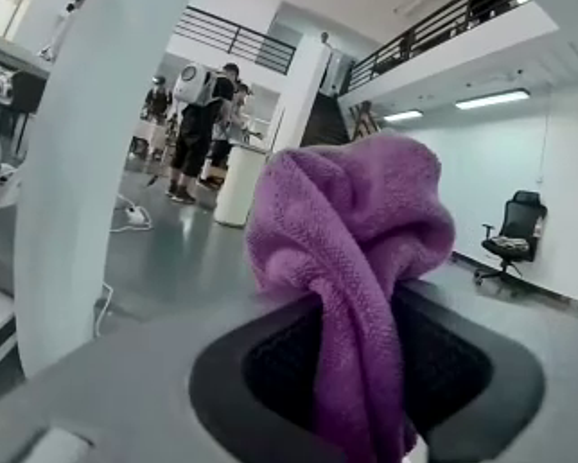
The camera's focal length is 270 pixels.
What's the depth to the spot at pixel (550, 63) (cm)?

around 163.3 cm

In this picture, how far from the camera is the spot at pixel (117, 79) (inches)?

around 27.0 in

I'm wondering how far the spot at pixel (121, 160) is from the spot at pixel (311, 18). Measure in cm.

around 719.1 cm

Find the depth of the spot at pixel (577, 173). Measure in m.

around 1.813 m

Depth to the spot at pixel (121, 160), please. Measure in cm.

around 87.8 cm

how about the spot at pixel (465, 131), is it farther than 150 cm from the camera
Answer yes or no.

yes

